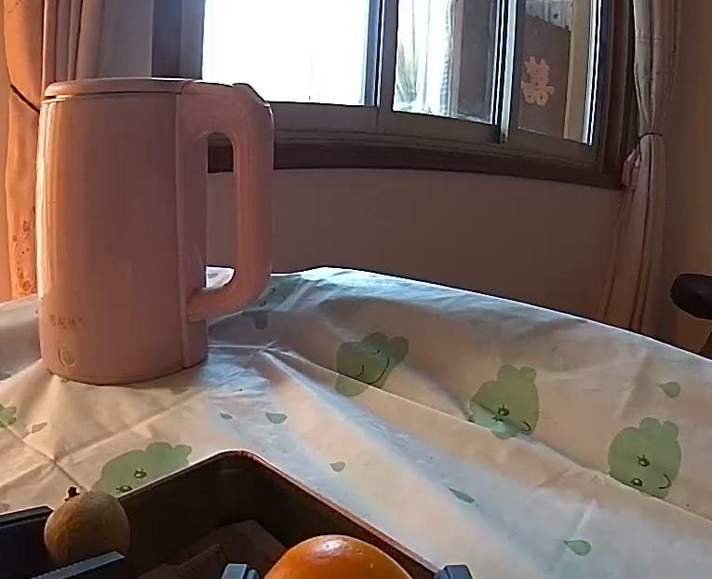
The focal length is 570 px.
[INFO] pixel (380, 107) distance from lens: 1.46 meters
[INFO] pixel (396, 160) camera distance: 1.44 meters
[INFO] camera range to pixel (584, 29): 2.00 meters
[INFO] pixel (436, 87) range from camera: 1.64 meters
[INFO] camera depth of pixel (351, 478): 0.28 meters
